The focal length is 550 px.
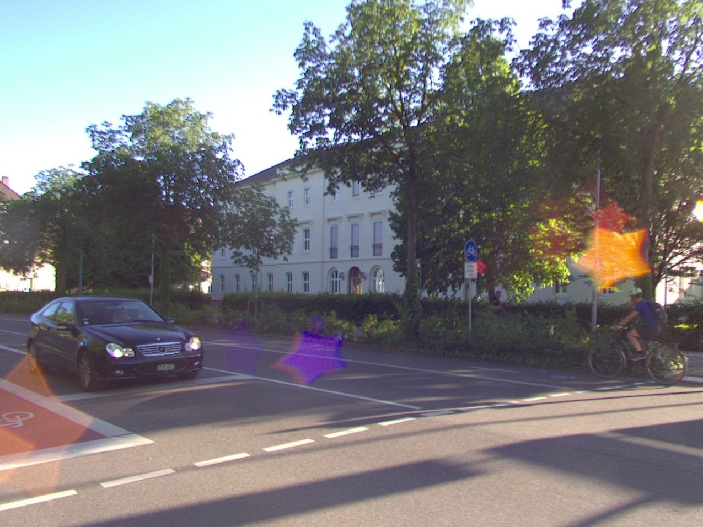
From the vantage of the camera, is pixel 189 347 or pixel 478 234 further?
pixel 478 234

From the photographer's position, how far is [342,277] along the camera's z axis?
49220 millimetres

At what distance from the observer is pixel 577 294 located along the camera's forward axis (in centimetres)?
3330

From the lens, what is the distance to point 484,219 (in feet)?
71.7

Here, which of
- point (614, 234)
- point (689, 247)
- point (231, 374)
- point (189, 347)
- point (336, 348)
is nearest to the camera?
point (189, 347)

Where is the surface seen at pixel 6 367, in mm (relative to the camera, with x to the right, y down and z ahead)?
(-6868, 2047, 11483)

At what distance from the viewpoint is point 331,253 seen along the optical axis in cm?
5056

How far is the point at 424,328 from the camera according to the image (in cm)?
1686

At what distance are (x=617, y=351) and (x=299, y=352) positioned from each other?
821 cm

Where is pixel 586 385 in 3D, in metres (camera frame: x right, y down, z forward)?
(4.11, 2.05, 9.24)

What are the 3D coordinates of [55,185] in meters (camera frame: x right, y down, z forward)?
(-19.02, -4.86, 37.37)

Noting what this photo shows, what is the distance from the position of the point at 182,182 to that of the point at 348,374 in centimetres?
1931

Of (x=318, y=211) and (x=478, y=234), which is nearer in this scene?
(x=478, y=234)

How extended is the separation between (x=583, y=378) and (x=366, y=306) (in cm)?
1622

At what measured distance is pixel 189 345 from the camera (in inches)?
357

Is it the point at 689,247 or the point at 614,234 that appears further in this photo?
the point at 614,234

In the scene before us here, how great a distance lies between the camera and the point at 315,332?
19.6 m

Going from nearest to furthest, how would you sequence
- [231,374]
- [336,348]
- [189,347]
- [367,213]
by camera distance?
[189,347] → [231,374] → [336,348] → [367,213]

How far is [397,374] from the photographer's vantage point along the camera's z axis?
34.2ft

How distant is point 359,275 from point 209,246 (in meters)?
23.1

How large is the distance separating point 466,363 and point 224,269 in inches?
2114

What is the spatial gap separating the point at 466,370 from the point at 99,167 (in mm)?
20973

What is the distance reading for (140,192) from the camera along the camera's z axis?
26876 mm
